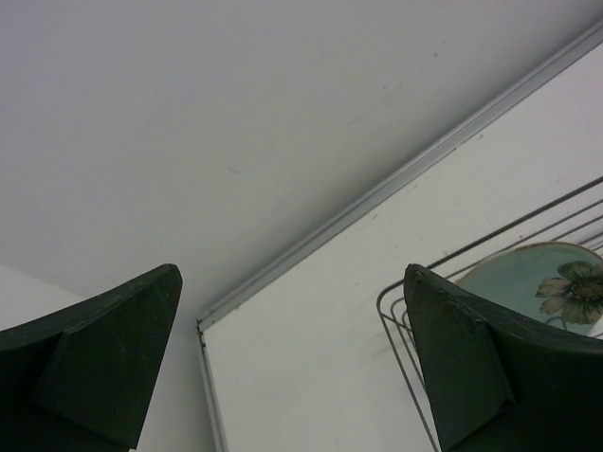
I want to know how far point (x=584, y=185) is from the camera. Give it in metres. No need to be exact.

About 0.52 metres

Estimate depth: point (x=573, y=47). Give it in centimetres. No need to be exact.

About 67 centimetres

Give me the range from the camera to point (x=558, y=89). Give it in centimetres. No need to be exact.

About 63 centimetres

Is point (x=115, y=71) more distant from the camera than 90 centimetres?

No

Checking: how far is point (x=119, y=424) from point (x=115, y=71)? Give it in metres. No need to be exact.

About 0.50 metres

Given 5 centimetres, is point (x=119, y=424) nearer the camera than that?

No

